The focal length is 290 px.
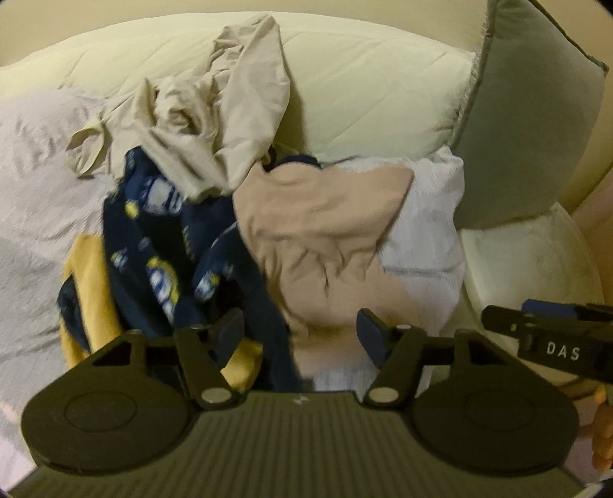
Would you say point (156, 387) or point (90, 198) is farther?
point (90, 198)

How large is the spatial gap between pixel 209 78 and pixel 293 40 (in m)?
0.141

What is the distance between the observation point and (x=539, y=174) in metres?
0.360

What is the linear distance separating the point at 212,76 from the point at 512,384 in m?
0.365

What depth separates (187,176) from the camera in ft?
0.843

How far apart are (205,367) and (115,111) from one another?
1.547 ft

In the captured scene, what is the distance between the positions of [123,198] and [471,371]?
0.350 m

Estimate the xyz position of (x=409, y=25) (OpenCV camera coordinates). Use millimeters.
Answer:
(176, -357, 335)

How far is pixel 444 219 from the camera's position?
0.332 m

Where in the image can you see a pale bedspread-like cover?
(41,184)

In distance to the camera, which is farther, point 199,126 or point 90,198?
point 90,198

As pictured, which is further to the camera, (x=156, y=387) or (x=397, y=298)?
(x=397, y=298)

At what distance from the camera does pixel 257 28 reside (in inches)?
11.70

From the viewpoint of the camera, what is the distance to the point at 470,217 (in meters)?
0.427

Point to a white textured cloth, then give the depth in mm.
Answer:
[428, 238], 336 mm

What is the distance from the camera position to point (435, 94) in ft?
1.080

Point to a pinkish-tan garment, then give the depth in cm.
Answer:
(326, 238), 27.2 cm

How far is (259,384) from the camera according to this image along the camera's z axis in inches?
9.89

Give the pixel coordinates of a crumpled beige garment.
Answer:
[215, 126]

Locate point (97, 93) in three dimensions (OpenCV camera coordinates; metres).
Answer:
(-0.372, -0.277, 0.364)

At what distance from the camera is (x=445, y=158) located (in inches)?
13.08
